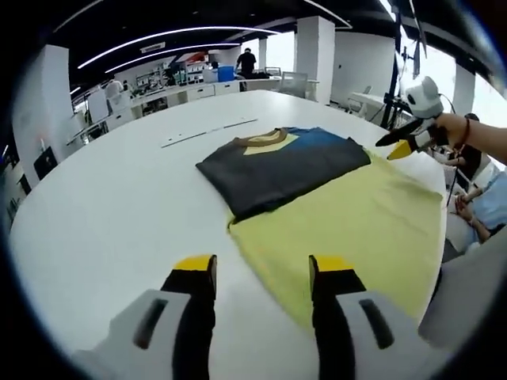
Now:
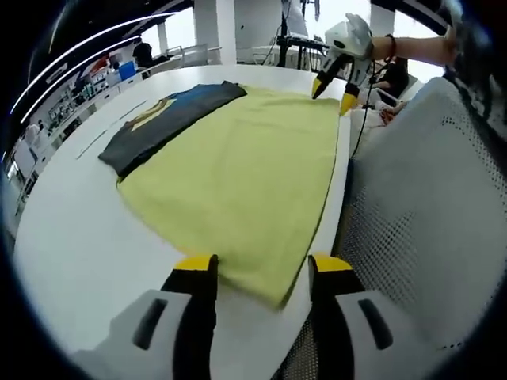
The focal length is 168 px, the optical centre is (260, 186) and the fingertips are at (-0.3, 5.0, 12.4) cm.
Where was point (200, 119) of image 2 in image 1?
[332, 181]
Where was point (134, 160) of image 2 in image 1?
[258, 205]
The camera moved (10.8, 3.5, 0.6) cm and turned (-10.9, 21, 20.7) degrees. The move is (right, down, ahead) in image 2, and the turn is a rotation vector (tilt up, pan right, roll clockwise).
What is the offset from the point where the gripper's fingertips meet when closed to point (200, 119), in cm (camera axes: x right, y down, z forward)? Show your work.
In image 1: (332, 181)
Lens distortion: too large to triangulate
Depth by eye ≈ 26.0 cm
Right of the camera ≈ -10.4 cm
Down from the camera ≈ -11.4 cm
Offset = (right, down, depth) − fingertips = (-10.4, -11.4, 26.0) − (-0.3, 5.0, 12.4) = (-10.1, -16.4, 13.6) cm
Between the fingers? no
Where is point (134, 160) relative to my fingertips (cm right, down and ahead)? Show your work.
In image 1: (258, 205)
Lens distortion: too large to triangulate
Depth by eye ≈ 18.7 cm
Right of the camera ≈ -18.1 cm
Down from the camera ≈ -3.7 cm
Offset = (right, down, depth) − fingertips = (-18.1, -3.7, 18.7) − (-0.3, 5.0, 12.4) = (-17.8, -8.7, 6.3) cm
Between the fingers? no
